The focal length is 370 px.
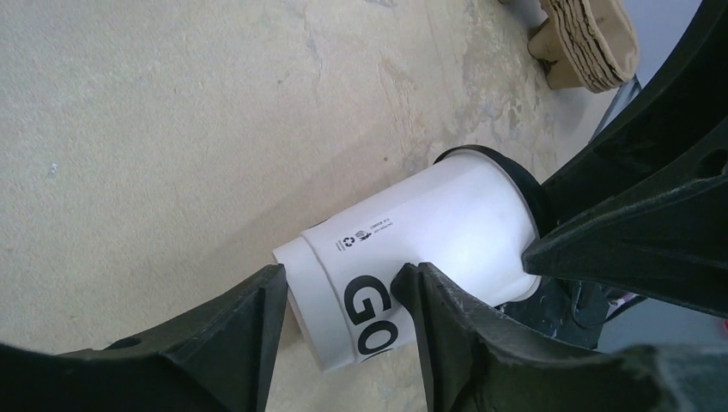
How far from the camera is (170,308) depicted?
6.55 inches

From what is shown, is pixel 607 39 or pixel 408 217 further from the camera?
pixel 607 39

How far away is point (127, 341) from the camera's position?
2.95 inches

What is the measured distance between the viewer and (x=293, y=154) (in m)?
0.213

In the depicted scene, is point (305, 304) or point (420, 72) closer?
point (305, 304)

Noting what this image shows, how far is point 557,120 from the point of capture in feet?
1.318

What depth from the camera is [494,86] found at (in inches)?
13.42

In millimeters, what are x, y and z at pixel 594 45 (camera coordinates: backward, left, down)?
(-331, -204, -149)

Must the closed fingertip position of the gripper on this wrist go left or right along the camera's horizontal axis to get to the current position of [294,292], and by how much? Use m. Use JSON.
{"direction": "left", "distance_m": 0.022}

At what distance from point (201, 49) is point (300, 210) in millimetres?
99

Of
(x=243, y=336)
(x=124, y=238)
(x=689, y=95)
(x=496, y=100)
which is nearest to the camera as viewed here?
(x=243, y=336)

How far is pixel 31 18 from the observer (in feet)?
0.504

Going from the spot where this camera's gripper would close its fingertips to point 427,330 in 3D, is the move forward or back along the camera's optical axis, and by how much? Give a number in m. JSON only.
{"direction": "back", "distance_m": 0.026}

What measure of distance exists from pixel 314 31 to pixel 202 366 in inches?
8.57

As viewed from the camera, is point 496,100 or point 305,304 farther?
point 496,100

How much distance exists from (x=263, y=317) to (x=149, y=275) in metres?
0.082

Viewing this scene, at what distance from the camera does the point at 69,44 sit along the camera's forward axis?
0.160 metres

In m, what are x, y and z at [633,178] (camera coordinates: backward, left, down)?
(-0.161, -0.116, -0.014)

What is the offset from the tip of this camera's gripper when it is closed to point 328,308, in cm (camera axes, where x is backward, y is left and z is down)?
(0.5, 0.8, 1.3)

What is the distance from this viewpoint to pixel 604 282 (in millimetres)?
153

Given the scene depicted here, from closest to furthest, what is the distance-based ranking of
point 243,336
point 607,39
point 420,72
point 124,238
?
point 243,336, point 124,238, point 420,72, point 607,39

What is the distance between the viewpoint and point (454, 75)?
1.019 ft

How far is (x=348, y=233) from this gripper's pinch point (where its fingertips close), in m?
0.017

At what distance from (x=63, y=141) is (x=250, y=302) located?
12.1 centimetres

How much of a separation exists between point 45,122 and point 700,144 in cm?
23.7

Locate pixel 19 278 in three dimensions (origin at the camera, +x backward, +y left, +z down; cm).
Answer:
(-13.9, 13.4, 2.6)
